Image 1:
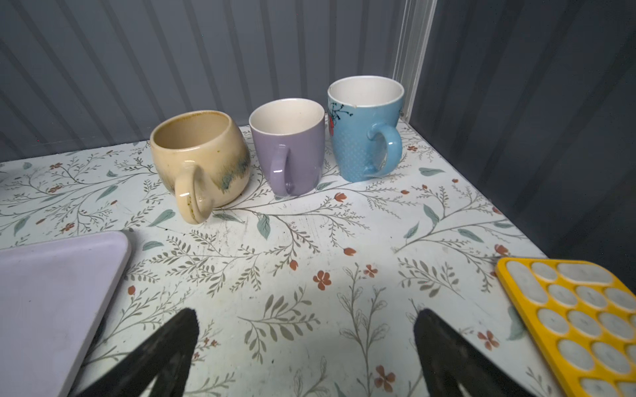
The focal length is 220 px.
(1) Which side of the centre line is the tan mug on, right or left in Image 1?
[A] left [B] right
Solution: A
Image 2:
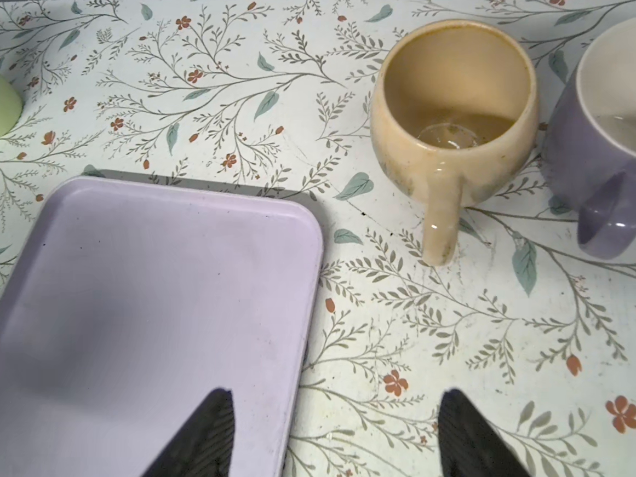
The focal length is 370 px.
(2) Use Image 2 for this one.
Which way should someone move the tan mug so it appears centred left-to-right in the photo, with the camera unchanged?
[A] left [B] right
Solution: A
